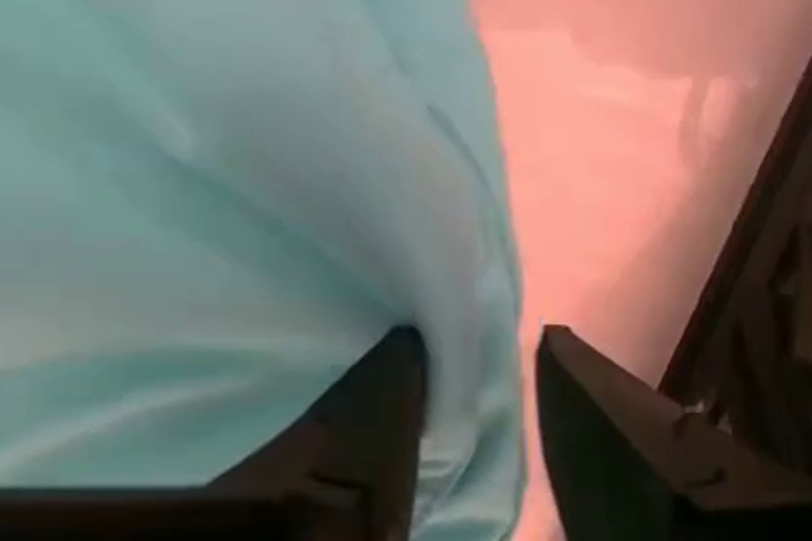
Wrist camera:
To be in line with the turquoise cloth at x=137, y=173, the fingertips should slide 0.06 metres to the left.
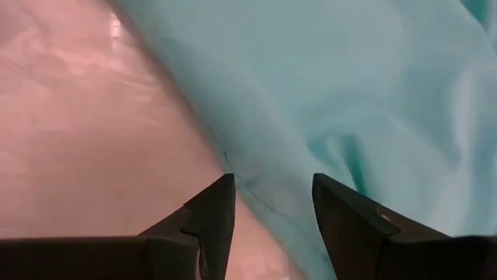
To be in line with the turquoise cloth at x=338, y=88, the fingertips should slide 0.05 metres to the right.
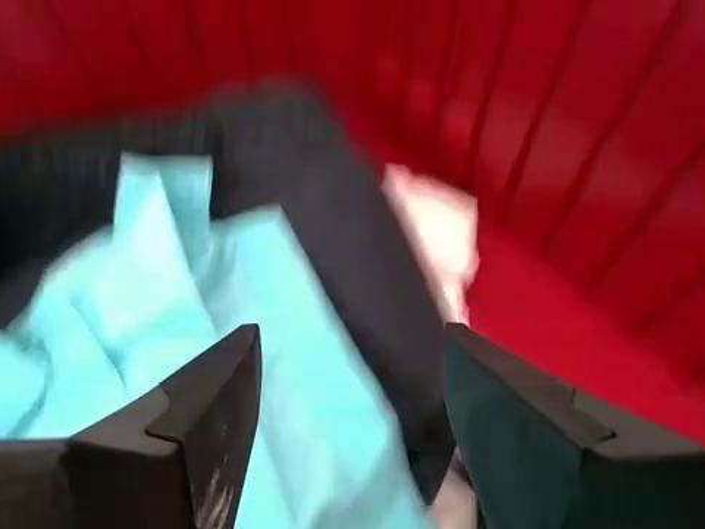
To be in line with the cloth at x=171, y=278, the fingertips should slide 0.06 metres to the left.
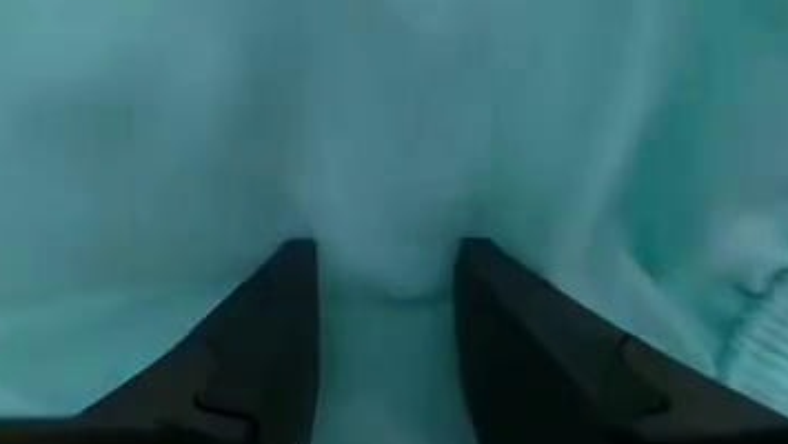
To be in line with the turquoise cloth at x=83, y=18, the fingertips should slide 0.04 metres to the left.
